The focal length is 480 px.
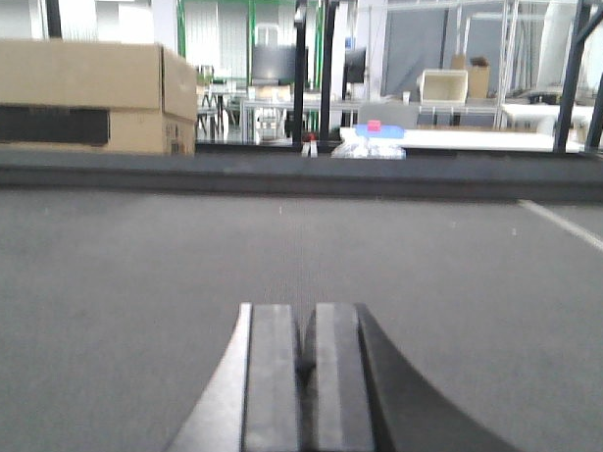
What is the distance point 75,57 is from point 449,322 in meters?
0.83

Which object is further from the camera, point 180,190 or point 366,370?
point 180,190

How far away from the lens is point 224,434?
78 mm

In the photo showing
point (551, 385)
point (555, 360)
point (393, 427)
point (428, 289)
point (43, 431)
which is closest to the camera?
point (393, 427)

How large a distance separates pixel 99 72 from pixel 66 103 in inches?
3.55

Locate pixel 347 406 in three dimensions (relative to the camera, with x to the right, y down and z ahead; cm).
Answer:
(0.8, 3.1, 8.5)

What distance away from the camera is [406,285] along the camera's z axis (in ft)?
1.91

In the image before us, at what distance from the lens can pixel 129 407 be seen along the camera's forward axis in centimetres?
37.1

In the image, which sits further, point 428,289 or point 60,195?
point 60,195

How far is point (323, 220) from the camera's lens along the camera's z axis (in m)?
0.82

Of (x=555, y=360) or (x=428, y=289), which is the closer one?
(x=555, y=360)

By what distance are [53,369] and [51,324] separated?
0.254 feet

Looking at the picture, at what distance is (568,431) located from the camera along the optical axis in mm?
351

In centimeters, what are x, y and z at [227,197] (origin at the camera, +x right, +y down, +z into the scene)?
(-14.4, -5.6, 94.8)

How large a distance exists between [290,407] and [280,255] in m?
0.58

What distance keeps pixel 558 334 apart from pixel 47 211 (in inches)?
30.50

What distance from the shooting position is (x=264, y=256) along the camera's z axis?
66.4cm

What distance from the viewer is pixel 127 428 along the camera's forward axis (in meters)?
0.35

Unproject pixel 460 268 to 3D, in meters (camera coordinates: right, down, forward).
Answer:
(0.208, 0.055, 0.639)

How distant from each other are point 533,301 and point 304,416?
0.54 m

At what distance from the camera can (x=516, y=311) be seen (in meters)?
0.53

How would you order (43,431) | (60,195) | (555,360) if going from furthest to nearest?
(60,195), (555,360), (43,431)

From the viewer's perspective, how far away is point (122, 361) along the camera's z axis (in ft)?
1.41
